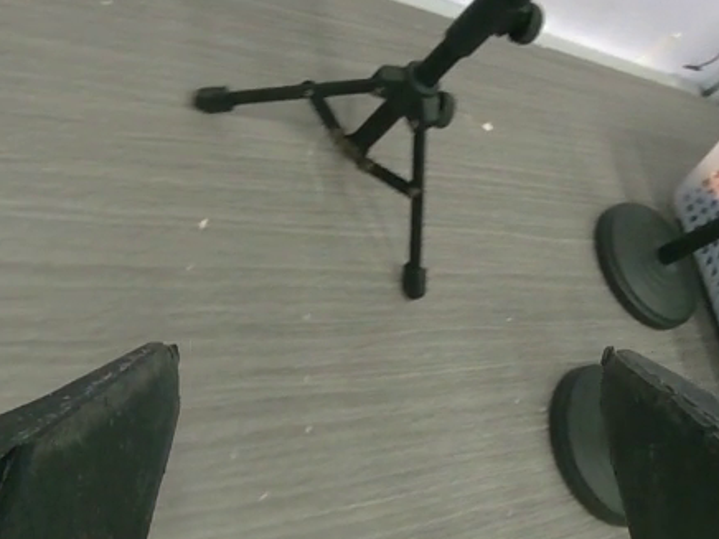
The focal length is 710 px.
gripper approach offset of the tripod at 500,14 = 9.4in.
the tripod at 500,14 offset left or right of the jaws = Right: 2.0in.
